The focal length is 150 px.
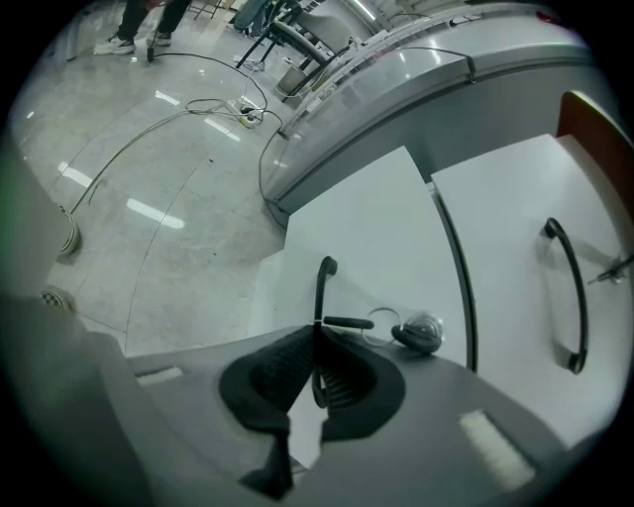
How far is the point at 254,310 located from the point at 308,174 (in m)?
0.413

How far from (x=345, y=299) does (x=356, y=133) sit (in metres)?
0.352

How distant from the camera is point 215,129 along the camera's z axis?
0.418 m

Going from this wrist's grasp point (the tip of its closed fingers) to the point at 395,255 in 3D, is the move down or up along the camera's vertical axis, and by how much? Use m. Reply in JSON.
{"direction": "up", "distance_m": 0.051}

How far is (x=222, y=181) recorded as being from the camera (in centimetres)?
42.1

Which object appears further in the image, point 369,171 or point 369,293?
point 369,171

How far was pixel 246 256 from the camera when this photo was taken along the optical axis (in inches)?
16.87

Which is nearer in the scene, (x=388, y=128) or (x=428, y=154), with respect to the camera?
(x=388, y=128)

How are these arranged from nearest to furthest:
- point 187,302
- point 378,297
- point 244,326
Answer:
point 378,297
point 187,302
point 244,326

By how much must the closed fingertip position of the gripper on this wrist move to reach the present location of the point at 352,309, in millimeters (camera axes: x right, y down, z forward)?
(33, -9, 5)

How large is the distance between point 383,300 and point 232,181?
22.30 inches

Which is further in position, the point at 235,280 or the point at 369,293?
the point at 235,280

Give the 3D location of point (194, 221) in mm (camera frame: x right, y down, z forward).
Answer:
(-347, -91, 343)

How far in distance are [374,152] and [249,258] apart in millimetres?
459

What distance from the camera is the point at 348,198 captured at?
0.147 meters

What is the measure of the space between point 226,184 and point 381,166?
50.0 centimetres

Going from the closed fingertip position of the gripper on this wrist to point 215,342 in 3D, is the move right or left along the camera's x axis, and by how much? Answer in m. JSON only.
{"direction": "left", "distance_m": 0.262}

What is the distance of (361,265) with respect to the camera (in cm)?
11.9

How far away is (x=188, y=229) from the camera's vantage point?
328 millimetres

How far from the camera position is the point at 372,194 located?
13.1cm

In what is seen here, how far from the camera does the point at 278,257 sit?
37.9cm

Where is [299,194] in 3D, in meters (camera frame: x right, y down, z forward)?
(-0.063, -0.195, 0.471)

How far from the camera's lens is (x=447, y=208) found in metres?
0.116

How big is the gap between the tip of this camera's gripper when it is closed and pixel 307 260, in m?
0.065

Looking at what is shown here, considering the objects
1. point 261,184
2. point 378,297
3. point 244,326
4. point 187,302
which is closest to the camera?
point 378,297

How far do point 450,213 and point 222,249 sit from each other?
48.6cm

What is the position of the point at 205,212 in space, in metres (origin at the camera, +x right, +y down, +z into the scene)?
(-0.332, -0.121, 0.369)
